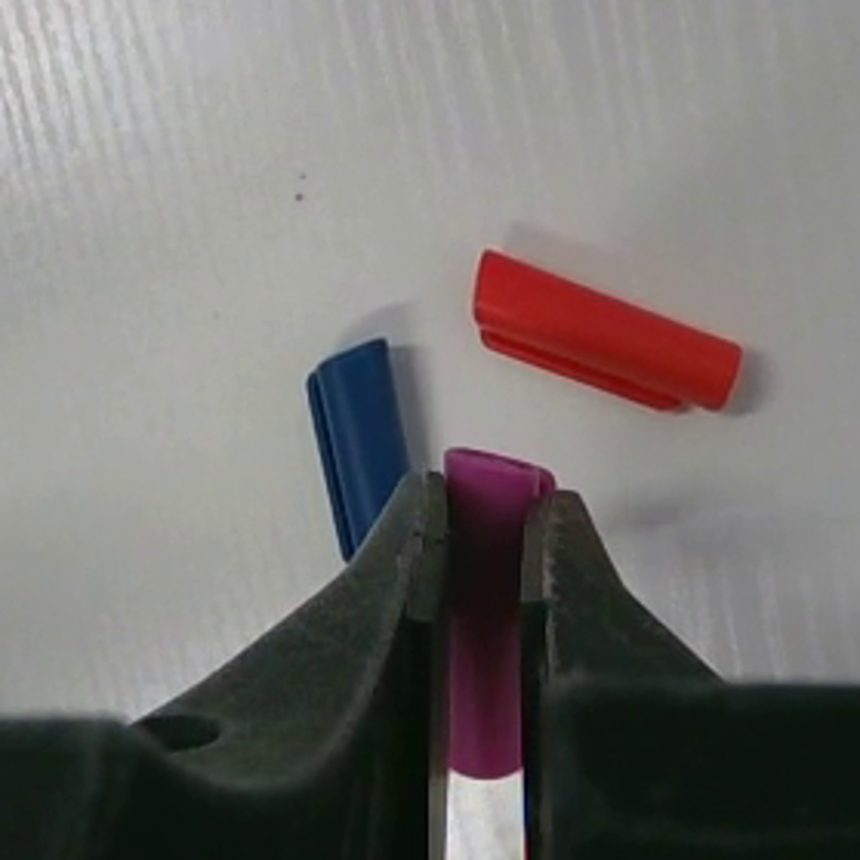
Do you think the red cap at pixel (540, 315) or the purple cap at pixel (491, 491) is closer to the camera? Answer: purple cap
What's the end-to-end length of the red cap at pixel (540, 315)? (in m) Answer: 0.040
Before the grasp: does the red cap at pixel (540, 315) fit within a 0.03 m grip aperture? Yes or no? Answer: yes
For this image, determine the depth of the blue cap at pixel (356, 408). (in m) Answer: 0.185
